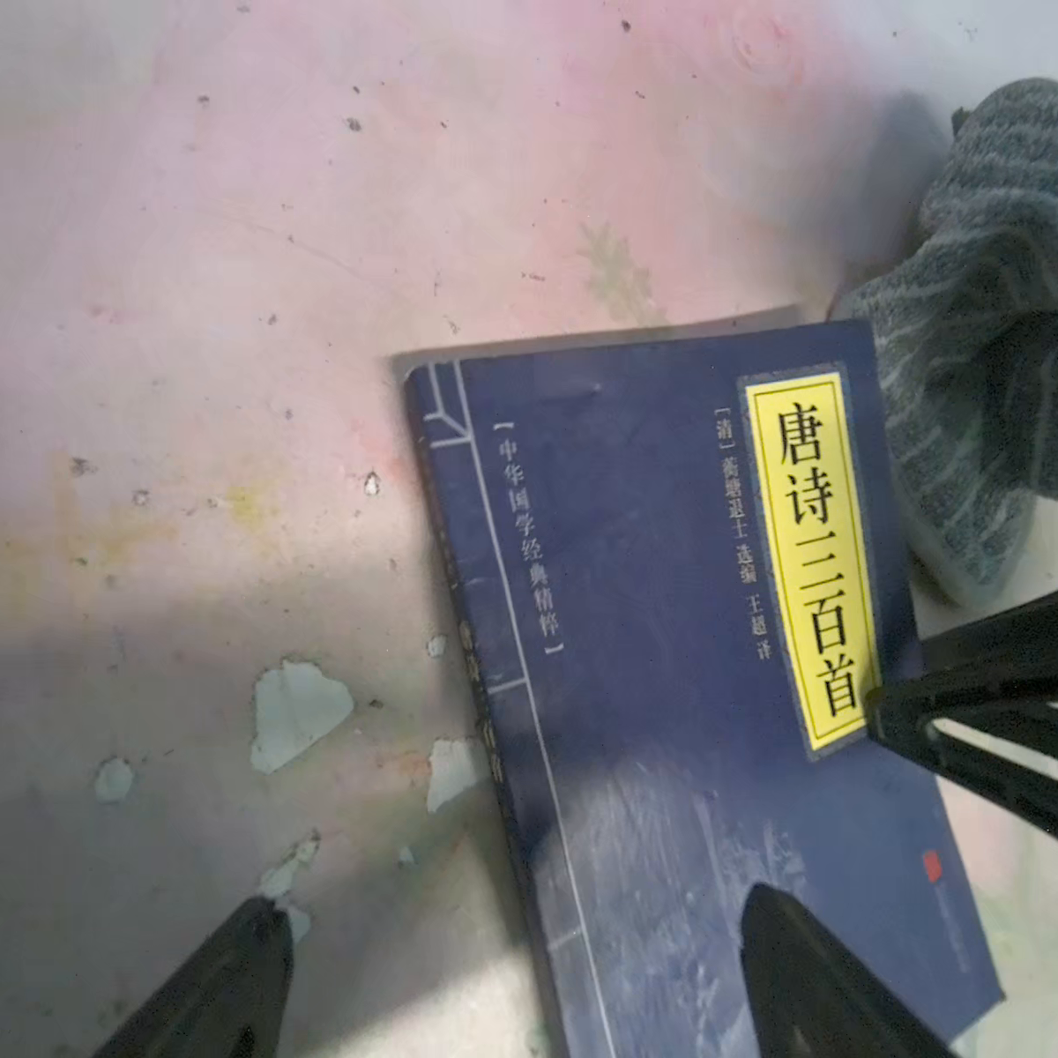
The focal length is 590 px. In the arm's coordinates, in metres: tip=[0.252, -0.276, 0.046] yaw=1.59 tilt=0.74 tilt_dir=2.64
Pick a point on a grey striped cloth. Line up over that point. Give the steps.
Grey striped cloth: pixel (1014, 365)
Where the gripper would land: (454, 848)
Offset right in the image ≈ 0.173 m
Offset up in the image ≈ 0.122 m
Image right, in the arm's axes = (cos(yaw), sin(yaw)) = (cos(1.59), sin(1.59)) = (-0.019, 1.000)
Image up, in the arm's axes = (-sin(yaw), cos(yaw)) = (-1.000, -0.019)
Move = offset right * image right + offset up * image up = 0.173 * (-0.019, 1.000) + 0.122 * (-1.000, -0.019) = (-0.125, 0.171) m
New position = tip + move = (0.252, -0.276) + (-0.125, 0.171) = (0.127, -0.105) m
Distance to move = sqrt((-0.125)^2 + 0.171^2) = 0.212 m
Lined up before moving (within 0.02 m)? 0.212 >= 0.02, so no
